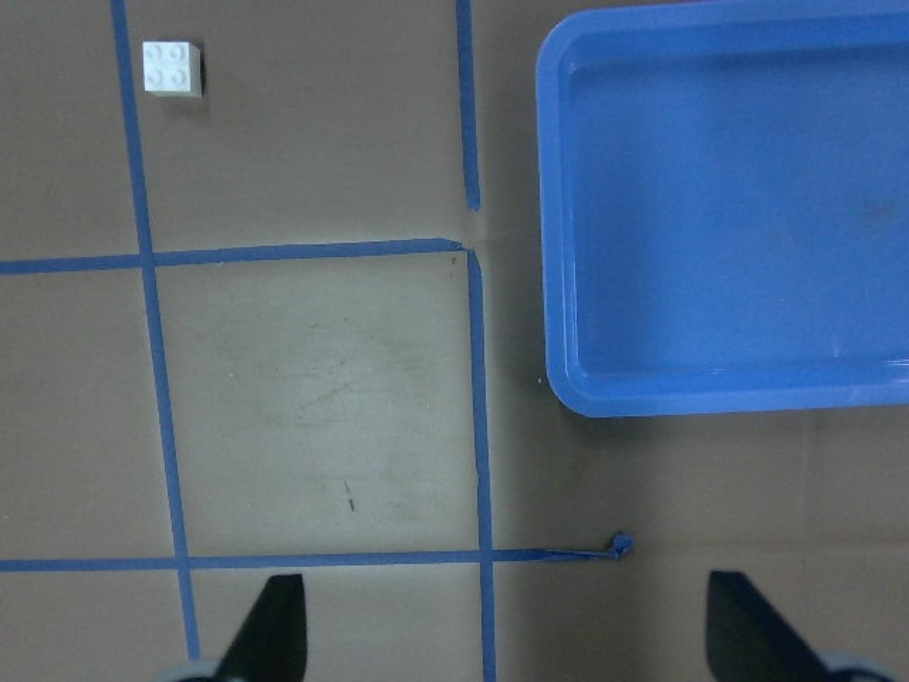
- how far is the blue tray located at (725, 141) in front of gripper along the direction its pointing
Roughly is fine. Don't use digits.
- thirty-one centimetres
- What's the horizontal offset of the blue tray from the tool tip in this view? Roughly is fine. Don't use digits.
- seventeen centimetres to the right
